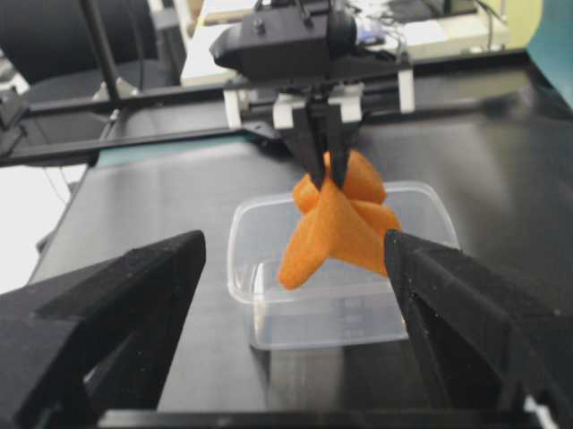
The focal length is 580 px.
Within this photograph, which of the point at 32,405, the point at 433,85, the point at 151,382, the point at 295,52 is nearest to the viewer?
the point at 32,405

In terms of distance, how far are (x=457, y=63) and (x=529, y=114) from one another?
0.538 ft

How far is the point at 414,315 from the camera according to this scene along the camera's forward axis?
5.21 inches

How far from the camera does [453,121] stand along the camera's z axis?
72.3cm

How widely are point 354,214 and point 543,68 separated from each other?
530 millimetres

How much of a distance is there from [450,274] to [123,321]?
59 mm

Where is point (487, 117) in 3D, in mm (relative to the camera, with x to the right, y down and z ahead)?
(254, -131, 722)

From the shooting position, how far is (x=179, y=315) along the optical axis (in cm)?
13.6

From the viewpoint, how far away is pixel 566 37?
716mm

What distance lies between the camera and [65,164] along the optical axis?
0.784 meters

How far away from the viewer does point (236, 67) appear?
1.286 feet

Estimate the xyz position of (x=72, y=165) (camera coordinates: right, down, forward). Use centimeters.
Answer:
(-28.3, -7.6, 78.0)

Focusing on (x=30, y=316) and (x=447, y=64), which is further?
(x=447, y=64)

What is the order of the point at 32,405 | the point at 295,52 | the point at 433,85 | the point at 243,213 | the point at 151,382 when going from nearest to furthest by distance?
the point at 32,405, the point at 151,382, the point at 295,52, the point at 243,213, the point at 433,85

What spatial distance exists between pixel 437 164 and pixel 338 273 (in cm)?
21.3

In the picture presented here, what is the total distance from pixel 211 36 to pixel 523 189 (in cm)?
81.7

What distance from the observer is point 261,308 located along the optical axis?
44.9 cm

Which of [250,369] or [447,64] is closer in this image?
[250,369]

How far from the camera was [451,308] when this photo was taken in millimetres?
104

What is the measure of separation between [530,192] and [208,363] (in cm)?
36.9

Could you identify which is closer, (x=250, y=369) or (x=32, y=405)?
(x=32, y=405)

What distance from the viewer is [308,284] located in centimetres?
51.8

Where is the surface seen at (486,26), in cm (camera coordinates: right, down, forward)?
(38.8, -37.5, 110.8)
